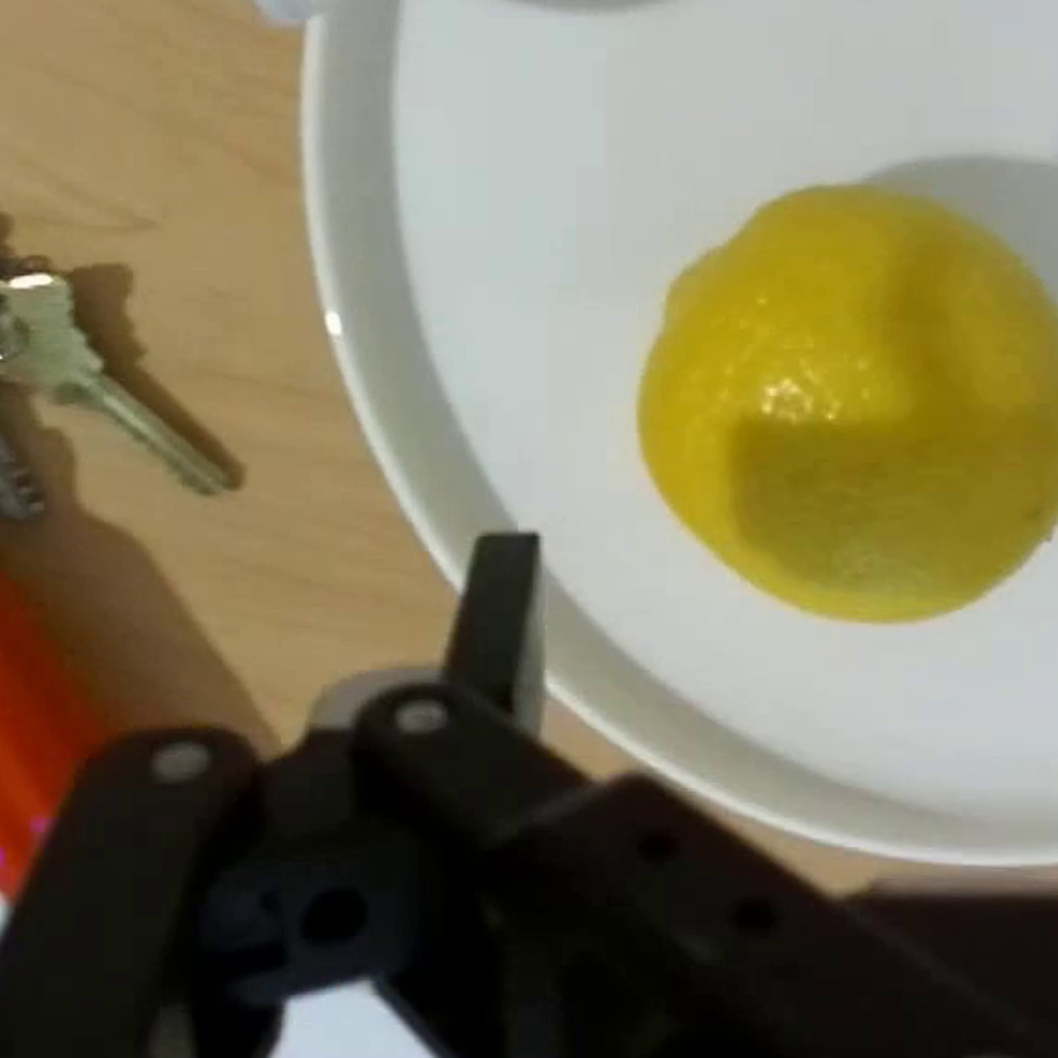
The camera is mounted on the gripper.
With the gripper opened to 5 inches, will the lemon at (859,383) fit between the fingers?
Answer: Yes.
Q: distance between the brass-coloured key at (45,359) and the lemon at (859,383)?
Answer: 5.4 inches.
Give me the range from the camera to the lemon at (859,383).
Answer: 7.8 inches.
